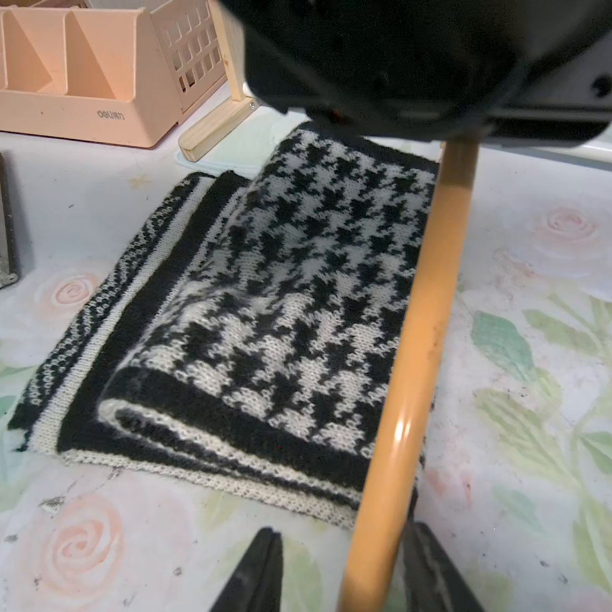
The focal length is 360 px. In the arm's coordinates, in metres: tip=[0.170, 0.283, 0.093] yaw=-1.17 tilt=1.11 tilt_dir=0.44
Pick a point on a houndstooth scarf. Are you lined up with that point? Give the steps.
Houndstooth scarf: at (212, 376)
Spot straight below the gripper: (350, 575)
Offset right in the image: about -0.058 m
Offset up in the image: about 0.067 m
Image right, in the arm's axes = (cos(yaw), sin(yaw)) = (cos(-1.17), sin(-1.17)) = (0.390, -0.921)
Image up, in the arm's axes = (-sin(yaw), cos(yaw)) = (0.921, 0.390)
Move = offset right * image right + offset up * image up = -0.058 * (0.390, -0.921) + 0.067 * (0.921, 0.390) = (0.039, 0.080) m
Target = tip + move = (0.170, 0.283) + (0.039, 0.080) = (0.209, 0.363) m
Distance to move = sqrt(0.039^2 + 0.080^2) = 0.089 m
Lined up (within 0.02 m)? 0.089 >= 0.02, so no
